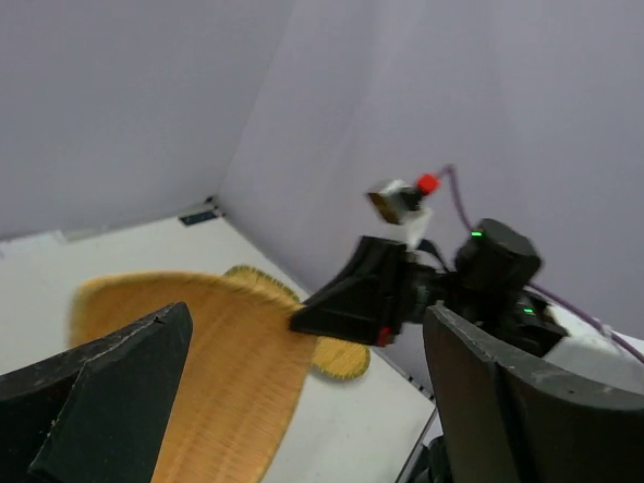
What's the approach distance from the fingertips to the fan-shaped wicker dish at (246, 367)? 8.4 centimeters
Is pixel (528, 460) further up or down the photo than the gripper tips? down
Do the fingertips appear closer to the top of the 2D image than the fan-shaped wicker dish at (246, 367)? yes
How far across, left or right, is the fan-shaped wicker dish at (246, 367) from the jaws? left by 5.9 centimeters
